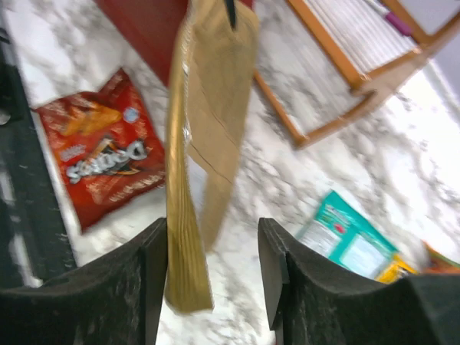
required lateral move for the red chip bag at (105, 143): Left
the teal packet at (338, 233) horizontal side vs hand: Right
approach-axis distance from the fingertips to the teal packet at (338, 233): 15 cm
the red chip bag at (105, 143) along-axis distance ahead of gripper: 28 cm
